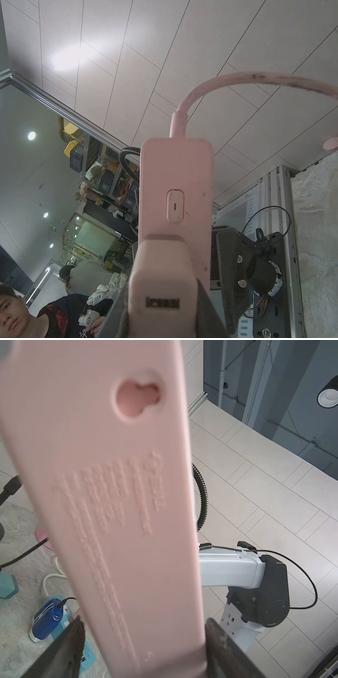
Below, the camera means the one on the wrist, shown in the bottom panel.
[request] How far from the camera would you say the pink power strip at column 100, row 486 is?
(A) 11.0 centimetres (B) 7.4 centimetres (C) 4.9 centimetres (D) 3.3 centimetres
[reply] C
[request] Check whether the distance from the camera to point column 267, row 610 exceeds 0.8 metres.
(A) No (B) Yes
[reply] A
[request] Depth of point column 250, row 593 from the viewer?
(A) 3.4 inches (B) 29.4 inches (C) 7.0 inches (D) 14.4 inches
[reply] D
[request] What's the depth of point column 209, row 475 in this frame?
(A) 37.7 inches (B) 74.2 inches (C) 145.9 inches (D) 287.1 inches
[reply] A
